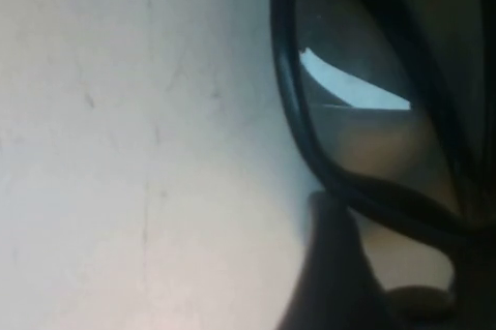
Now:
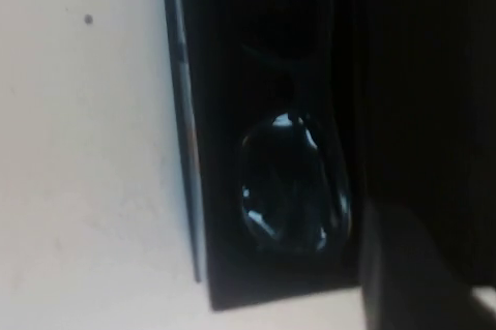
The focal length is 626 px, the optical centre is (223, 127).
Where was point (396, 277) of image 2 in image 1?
on the gripper
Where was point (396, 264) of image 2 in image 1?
on the gripper
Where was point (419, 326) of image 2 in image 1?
on the gripper
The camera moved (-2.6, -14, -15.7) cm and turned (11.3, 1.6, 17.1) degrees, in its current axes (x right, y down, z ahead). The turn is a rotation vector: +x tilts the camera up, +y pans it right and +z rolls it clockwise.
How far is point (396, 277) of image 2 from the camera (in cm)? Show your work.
Same point in image 1: it moves with the camera, so can't triangulate
Estimated depth ≈ 8.7 cm
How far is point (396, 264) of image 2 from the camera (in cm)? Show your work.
Same point in image 1: it moves with the camera, so can't triangulate
Estimated depth ≈ 9.0 cm
